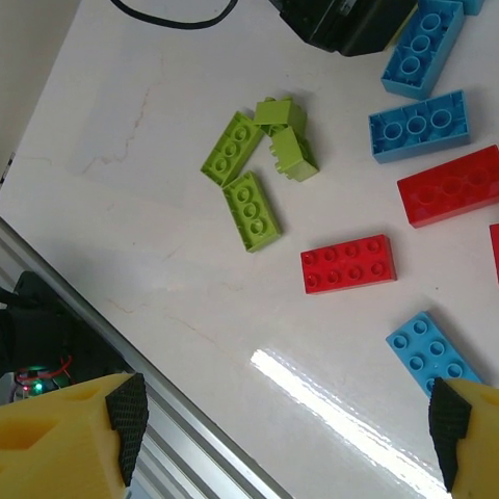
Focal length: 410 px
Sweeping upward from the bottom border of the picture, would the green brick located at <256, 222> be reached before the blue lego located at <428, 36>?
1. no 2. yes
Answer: 2.
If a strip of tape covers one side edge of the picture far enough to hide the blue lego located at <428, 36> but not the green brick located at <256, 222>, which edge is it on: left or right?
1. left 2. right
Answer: 2.
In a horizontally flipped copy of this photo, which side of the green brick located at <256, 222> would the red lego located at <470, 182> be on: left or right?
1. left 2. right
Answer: 1.
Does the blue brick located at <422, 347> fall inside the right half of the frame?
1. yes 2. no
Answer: 1.
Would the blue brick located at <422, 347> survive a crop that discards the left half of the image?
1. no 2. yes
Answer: 2.
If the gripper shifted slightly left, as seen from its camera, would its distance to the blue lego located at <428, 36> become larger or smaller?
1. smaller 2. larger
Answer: 2.
